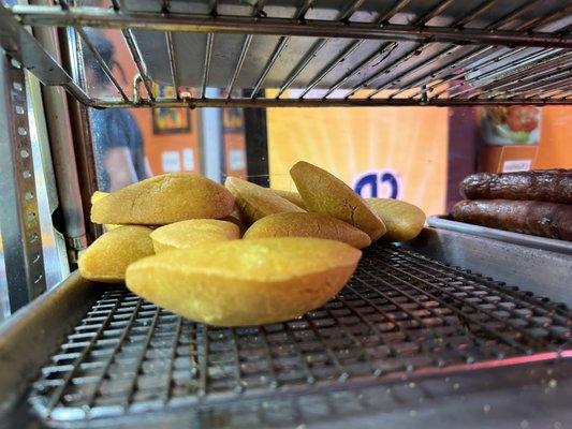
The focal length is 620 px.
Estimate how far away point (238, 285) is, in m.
0.30
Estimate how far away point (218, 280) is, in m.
0.30
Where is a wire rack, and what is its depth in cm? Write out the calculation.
Pixel: (305, 349)
Opposite edges: (34, 383), (567, 310)
Span in pixels = √((567 − 34)² + (383 − 310)²) = 538 px
Physical span ≈ 28.0 cm
Depth = focal length × physical span / span in pixels = 620 × 28.0 / 538 = 32.3 cm
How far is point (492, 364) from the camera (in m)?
0.30
